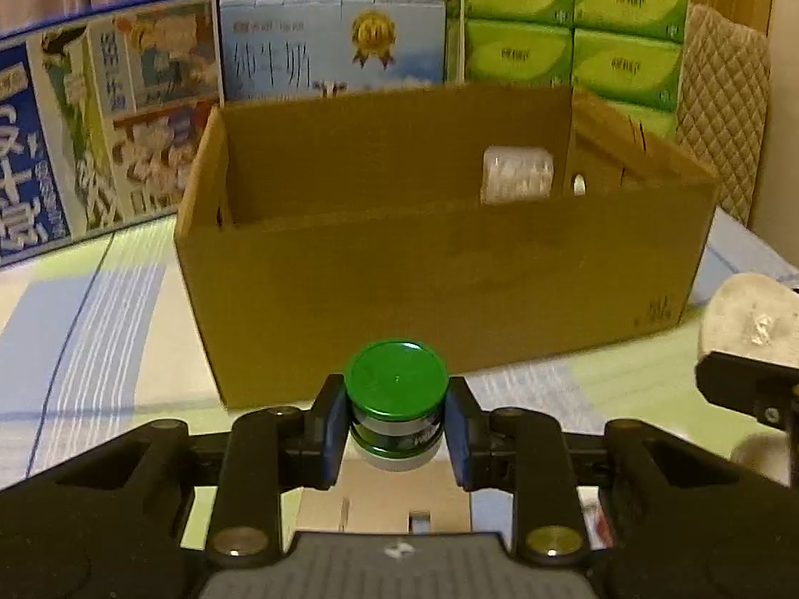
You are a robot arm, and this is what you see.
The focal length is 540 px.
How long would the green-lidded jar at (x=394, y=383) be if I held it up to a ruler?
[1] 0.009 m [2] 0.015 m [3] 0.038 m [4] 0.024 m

3

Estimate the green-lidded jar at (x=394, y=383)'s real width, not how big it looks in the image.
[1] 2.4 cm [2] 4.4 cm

1

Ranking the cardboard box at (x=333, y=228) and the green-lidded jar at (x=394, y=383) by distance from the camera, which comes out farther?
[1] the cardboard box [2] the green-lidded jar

1

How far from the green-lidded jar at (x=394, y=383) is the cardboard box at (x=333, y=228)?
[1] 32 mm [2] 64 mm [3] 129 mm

3

